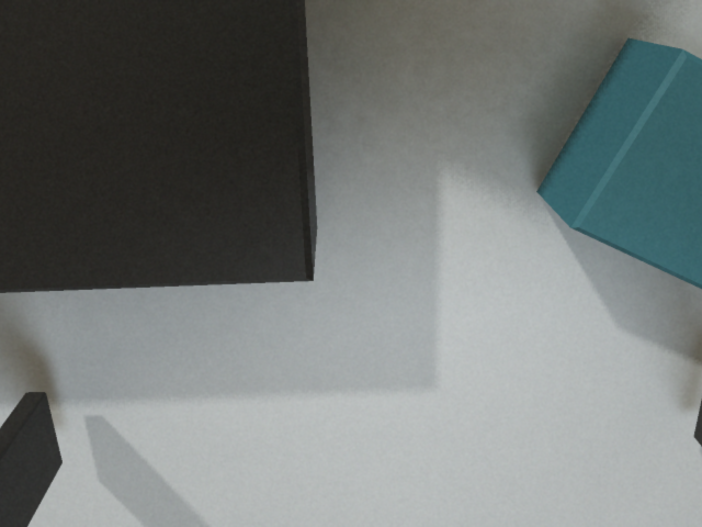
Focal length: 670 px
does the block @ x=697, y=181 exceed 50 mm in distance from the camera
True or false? True.
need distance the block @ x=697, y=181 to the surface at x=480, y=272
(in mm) Between the block @ x=697, y=181 and the surface at x=480, y=272, the distance is 33 mm.
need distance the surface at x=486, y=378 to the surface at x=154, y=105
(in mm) Measured point to point, the surface at x=486, y=378 and the surface at x=154, y=105 are 67 mm apart.
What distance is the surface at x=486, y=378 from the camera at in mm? The surface at x=486, y=378 appears at a camera distance of 108 mm.
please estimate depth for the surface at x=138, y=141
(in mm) The image puts the surface at x=138, y=141 at a depth of 71 mm.
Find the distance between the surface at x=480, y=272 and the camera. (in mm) The distance from the camera to the surface at x=480, y=272 is 101 mm.
